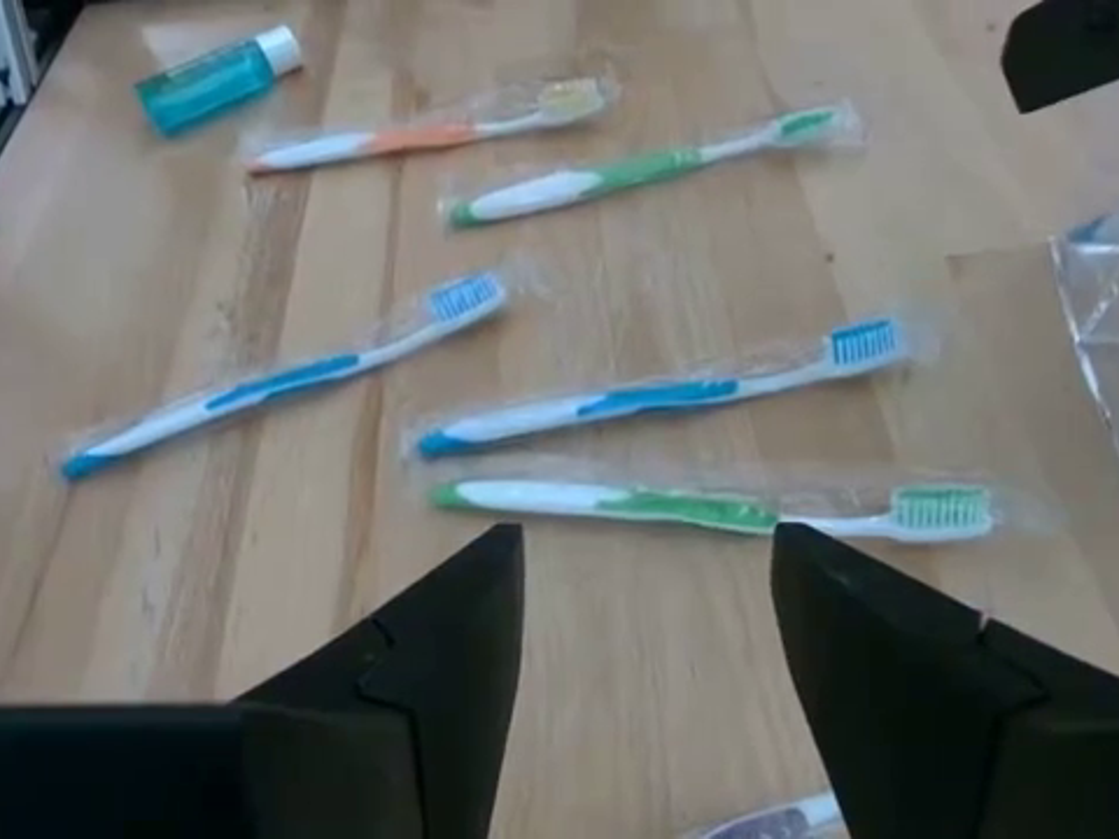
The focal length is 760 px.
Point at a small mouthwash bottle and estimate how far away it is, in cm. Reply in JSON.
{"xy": [227, 78], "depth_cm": 40.7}
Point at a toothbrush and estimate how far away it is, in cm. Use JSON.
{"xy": [469, 299], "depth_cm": 30.4}
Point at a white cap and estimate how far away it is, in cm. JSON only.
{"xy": [278, 45], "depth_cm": 41.7}
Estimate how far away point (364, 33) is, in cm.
44.8
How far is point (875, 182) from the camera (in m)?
0.340
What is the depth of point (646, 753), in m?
0.218
